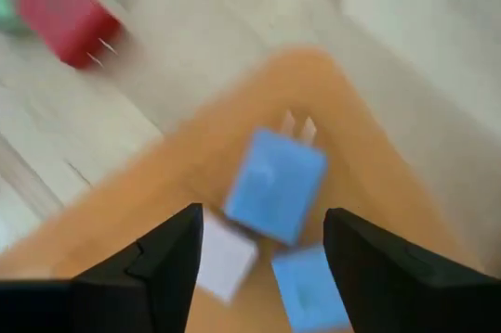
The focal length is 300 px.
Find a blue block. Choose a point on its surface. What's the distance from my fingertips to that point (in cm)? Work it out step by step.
Where the fingertips would meet: pixel (266, 215), depth ≈ 10.9 cm
Blue block: pixel (283, 168), depth ≈ 17.1 cm
Forward = object depth − fingertip depth = 17.1 − 10.9 = 6.2 cm
Right of the fingertips ≈ 1.5 cm
Down from the fingertips ≈ -1.6 cm
Total distance = √(forward² + right² + down²) = √(6.2² + 1.5² + (-1.6)²) = 6.6 cm
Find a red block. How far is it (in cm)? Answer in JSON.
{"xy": [72, 23], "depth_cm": 19.6}
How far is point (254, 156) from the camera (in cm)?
17.4
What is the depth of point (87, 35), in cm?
20.1
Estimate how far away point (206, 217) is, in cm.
17.9
